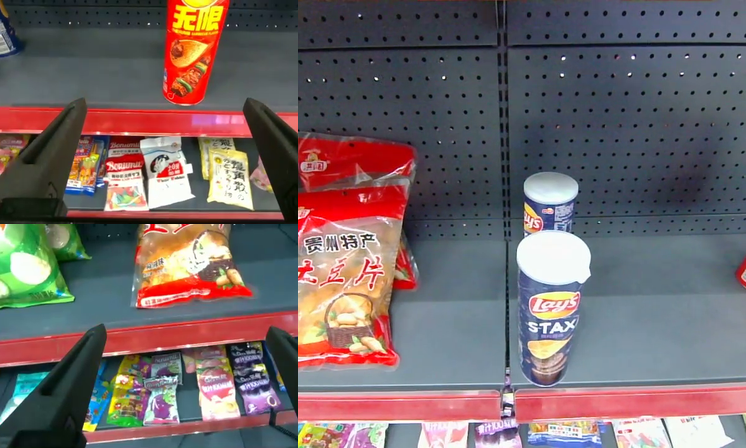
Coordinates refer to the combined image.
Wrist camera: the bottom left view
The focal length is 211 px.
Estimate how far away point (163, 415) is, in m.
0.59
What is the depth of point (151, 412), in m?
0.59
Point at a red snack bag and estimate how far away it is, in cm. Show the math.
Location: (189, 262)
Edge pixels: (135, 266), (234, 266)
Size in pixels = 234 - 135 = 99 px
Real size ≈ 14.7 cm
Distance from the camera = focal length · real size / size in pixels = 211 · 14.7 / 99 = 31.3 cm
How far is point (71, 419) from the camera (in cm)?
8.0
